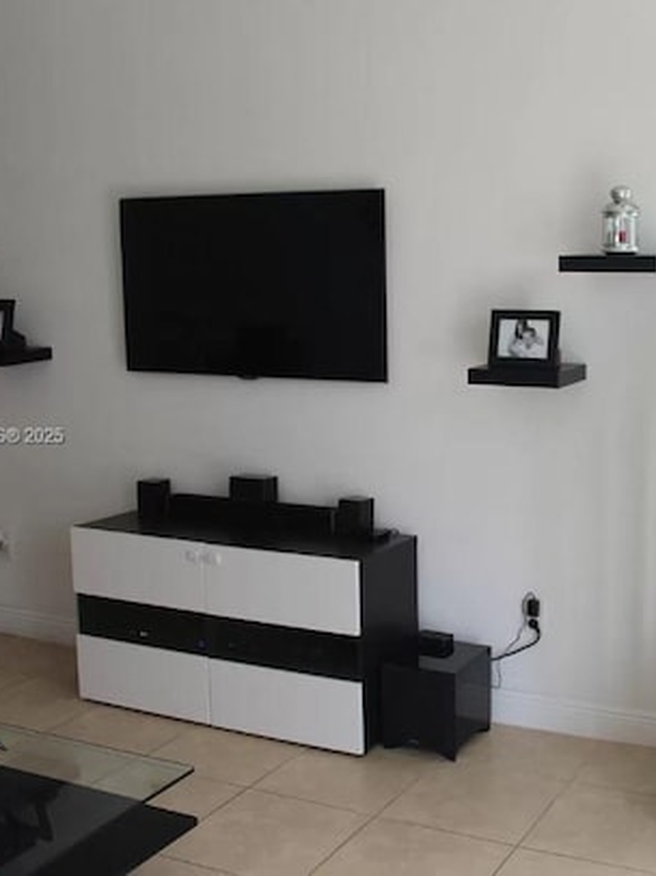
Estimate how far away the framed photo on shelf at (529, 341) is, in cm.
369.3
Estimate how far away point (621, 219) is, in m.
3.492
